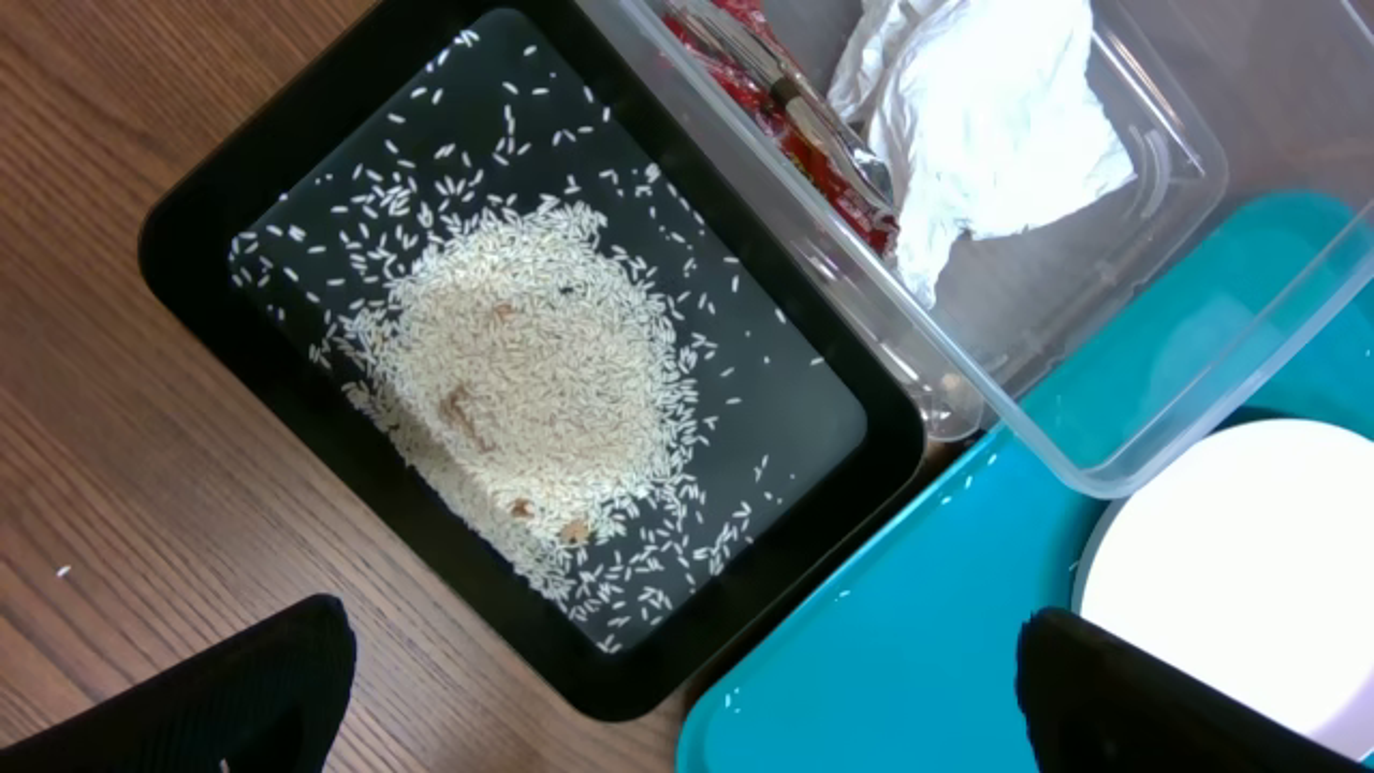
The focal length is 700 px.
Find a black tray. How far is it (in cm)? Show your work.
Position in the image: (269, 157)
Endpoints: (301, 77), (774, 605)
Span in the image = √((774 − 301)² + (605 − 77)²) = 709 px
True span ≈ 28.2 cm
Depth = focal length × true span / span in the image = 700 × 28.2 / 709 = 27.8 cm
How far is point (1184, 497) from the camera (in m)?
0.327
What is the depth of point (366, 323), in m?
0.299
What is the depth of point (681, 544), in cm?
32.1
